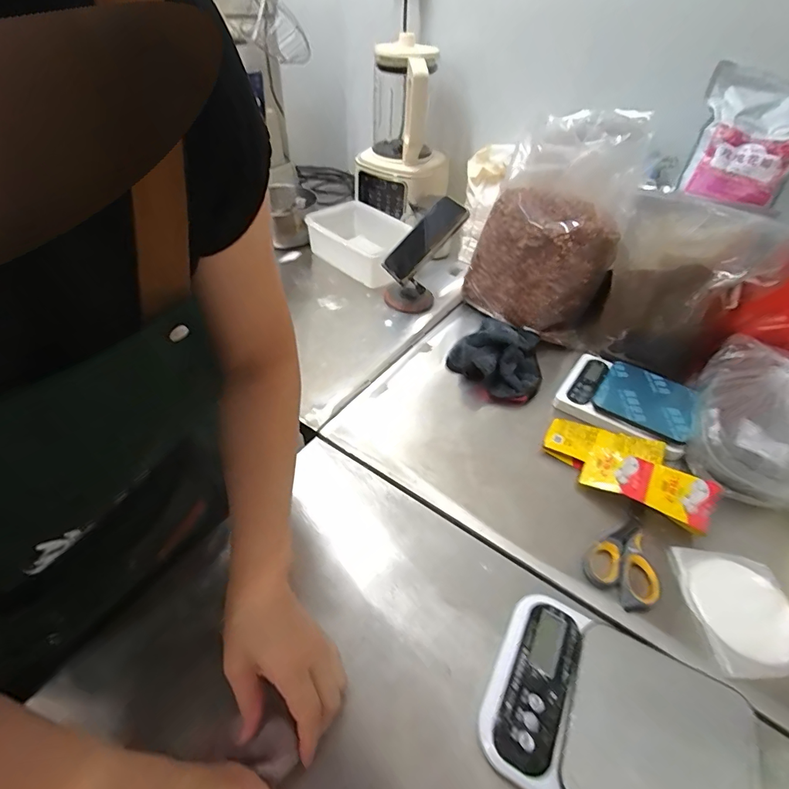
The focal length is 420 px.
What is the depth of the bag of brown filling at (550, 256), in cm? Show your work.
Edge pixels: (571, 195), (514, 326)
Physical size ≈ 24.0 cm
Size in the image = sqrt((571 - 514)^2 + (326 - 195)^2) = 143 px
Distance = focal length * physical size / size in the image = 420 * 24.0 / 143 = 70.5 cm
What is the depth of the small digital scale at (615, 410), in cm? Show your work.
Edge pixels: (566, 376), (690, 431)
Physical size ≈ 19.6 cm
Size in the image = sqrt((690 - 566)^2 + (431 - 376)^2) = 136 px
Distance = focal length * physical size / size in the image = 420 * 19.6 / 136 = 60.5 cm
